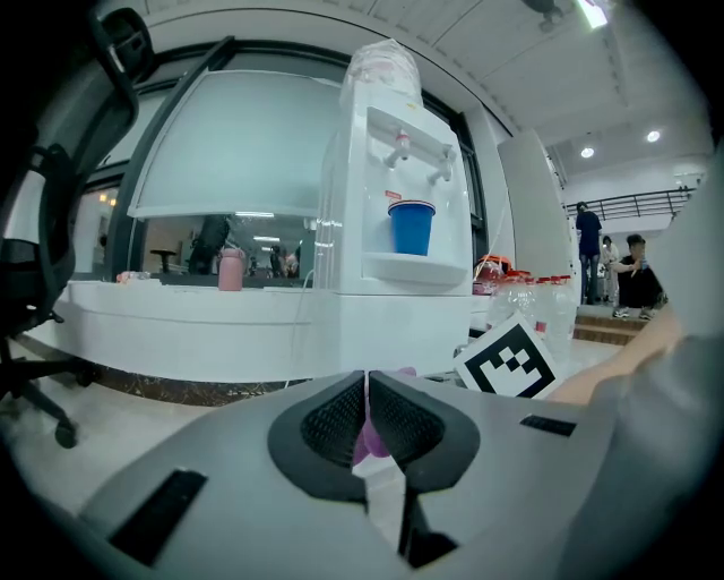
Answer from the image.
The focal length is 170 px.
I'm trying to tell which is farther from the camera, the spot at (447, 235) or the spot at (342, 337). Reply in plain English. The spot at (447, 235) lies farther out.
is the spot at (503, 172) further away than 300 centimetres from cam No
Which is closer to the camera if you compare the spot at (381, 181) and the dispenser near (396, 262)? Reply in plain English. The dispenser near (396, 262) sits closer.
